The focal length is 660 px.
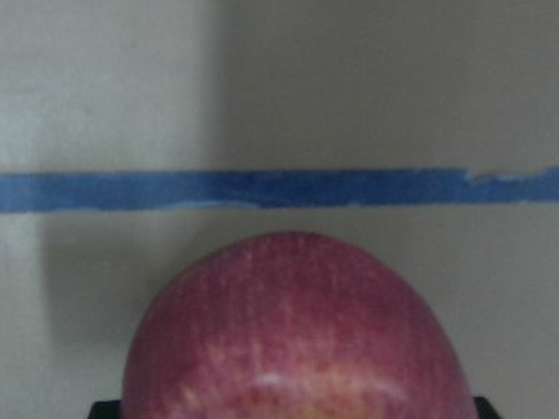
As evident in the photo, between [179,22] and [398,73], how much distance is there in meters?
0.055

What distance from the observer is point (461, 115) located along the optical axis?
170mm

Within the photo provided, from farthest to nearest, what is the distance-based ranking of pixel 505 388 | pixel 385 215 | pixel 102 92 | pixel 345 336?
pixel 505 388 → pixel 385 215 → pixel 102 92 → pixel 345 336

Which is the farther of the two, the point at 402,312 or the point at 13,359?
the point at 13,359

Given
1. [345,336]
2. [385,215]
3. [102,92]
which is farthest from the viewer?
[385,215]

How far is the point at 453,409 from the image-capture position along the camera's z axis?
0.123 m

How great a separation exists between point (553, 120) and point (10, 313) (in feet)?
0.481

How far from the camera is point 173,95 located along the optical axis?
155mm

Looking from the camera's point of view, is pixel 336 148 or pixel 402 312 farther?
pixel 336 148

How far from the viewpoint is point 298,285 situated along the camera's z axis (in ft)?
0.419

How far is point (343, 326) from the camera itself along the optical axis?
0.119 meters

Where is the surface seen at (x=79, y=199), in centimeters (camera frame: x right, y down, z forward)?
(-4.9, -0.2, 15.8)

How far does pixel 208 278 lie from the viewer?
137 millimetres

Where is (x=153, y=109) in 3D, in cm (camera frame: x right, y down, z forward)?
(-3.0, -2.4, 15.5)

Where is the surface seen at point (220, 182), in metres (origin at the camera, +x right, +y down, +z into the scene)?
(-0.015, -0.007, 0.164)

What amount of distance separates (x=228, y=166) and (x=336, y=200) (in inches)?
1.16

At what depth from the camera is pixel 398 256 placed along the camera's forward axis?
0.177 metres

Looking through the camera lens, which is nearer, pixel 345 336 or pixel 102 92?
pixel 345 336

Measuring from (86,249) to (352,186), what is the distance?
6.9 cm

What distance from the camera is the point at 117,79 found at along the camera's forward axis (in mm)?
152

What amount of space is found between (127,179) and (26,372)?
0.057 metres

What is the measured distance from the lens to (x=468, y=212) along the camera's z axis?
0.178 m
